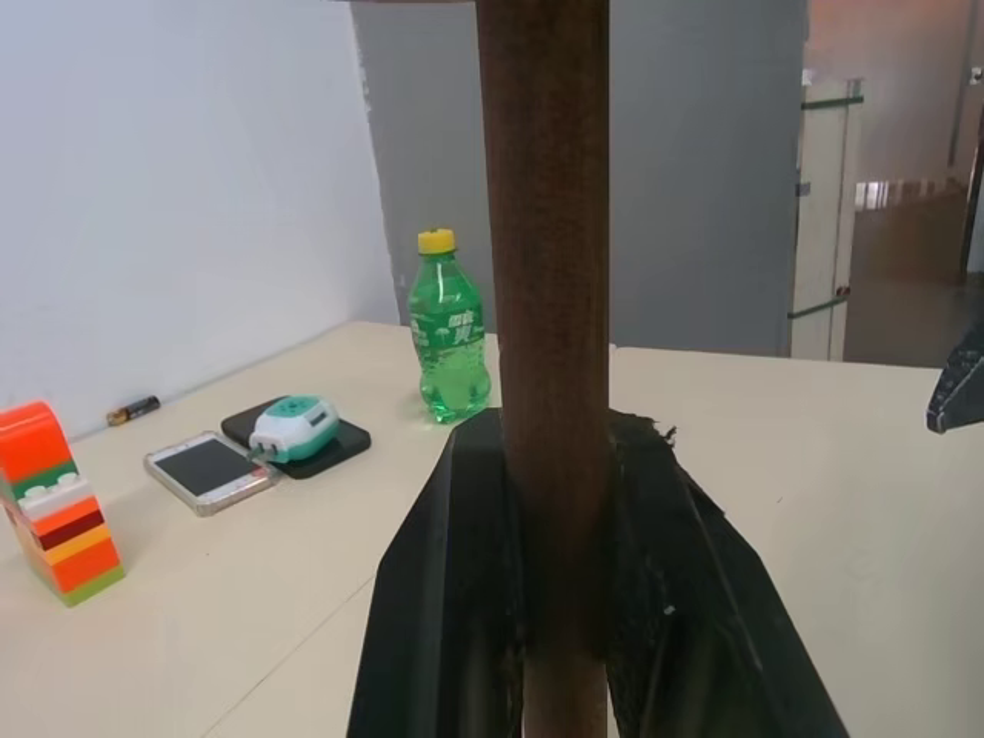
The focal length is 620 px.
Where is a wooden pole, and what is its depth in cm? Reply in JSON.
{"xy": [541, 46], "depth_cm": 5.8}
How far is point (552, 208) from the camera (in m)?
0.061
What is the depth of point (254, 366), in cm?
75.2
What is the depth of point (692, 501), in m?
0.066
